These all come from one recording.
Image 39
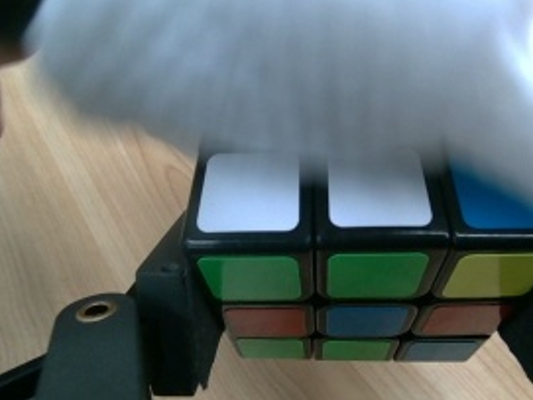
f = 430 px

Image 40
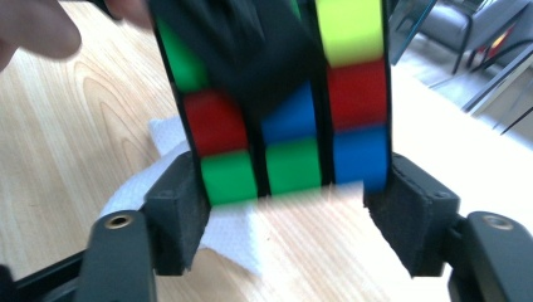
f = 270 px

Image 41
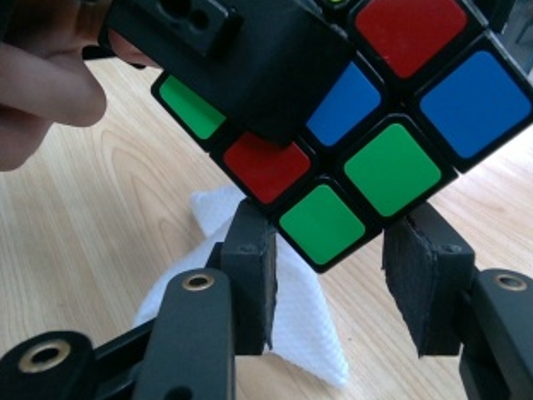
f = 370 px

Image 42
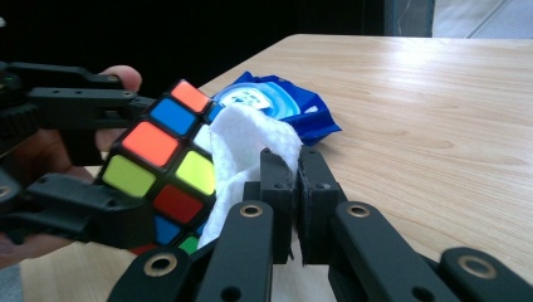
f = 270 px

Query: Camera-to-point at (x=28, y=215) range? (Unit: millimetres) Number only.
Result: 90
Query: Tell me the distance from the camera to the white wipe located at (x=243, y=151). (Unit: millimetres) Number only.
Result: 94
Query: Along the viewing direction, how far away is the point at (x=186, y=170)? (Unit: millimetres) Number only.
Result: 95
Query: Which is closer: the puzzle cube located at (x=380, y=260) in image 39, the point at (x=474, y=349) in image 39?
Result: puzzle cube located at (x=380, y=260) in image 39
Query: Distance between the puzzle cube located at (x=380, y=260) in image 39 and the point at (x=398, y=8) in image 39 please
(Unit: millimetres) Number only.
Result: 41
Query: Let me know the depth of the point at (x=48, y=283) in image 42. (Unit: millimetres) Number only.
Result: 246
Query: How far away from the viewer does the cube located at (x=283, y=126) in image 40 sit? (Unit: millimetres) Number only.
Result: 65
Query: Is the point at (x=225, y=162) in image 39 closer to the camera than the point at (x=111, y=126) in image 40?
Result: Yes
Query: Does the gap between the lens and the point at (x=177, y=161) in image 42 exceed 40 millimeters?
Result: Yes
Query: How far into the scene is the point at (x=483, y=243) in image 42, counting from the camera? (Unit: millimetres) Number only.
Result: 177
